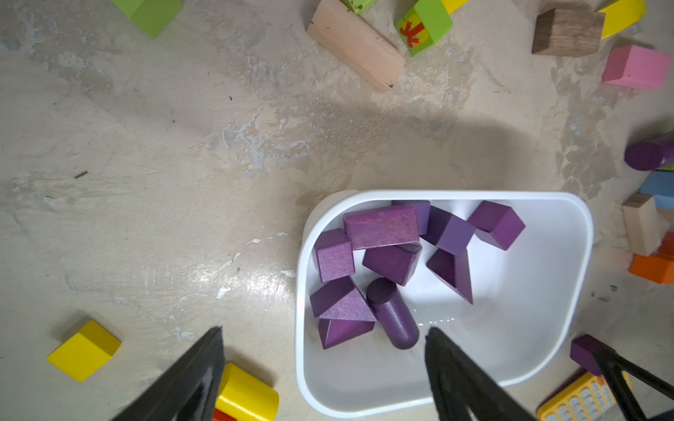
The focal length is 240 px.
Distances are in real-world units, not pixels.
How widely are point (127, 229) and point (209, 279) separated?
0.07 m

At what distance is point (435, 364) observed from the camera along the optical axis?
0.288 feet

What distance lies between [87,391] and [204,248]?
15.2 cm

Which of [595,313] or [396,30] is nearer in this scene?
[396,30]

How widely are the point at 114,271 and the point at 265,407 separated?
165mm

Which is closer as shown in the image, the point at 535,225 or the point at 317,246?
the point at 317,246

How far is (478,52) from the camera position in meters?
0.21

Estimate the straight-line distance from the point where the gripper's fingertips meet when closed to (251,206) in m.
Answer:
0.13

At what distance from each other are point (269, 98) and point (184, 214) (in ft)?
0.35

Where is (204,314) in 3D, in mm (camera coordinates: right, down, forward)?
(-105, 89, 204)

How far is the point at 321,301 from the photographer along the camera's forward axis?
202 millimetres

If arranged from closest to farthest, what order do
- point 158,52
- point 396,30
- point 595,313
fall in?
point 158,52 < point 396,30 < point 595,313

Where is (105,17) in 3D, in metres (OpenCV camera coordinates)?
(-0.141, -0.112, 0.150)

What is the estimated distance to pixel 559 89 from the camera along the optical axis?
232 mm

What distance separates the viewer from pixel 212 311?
20.5 centimetres

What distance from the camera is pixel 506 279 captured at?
257 millimetres

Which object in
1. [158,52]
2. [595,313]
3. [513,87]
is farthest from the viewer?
[595,313]

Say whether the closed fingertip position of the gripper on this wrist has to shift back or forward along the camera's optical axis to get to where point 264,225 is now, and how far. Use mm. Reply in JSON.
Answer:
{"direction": "forward", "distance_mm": 104}

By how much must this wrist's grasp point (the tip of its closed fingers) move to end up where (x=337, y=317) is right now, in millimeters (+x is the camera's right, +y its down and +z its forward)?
(9, 37, 100)

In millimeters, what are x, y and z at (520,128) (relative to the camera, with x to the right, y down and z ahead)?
(192, -70, 232)

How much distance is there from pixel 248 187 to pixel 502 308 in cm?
29.1

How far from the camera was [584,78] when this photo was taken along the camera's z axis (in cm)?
23.5

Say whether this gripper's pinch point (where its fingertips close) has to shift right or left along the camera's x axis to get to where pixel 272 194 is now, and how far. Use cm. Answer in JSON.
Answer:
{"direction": "left", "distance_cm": 4.4}

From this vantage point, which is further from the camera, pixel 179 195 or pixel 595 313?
pixel 595 313

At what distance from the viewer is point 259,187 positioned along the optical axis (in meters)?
0.19

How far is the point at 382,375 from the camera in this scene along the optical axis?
21.4cm

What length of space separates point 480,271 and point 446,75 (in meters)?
0.19
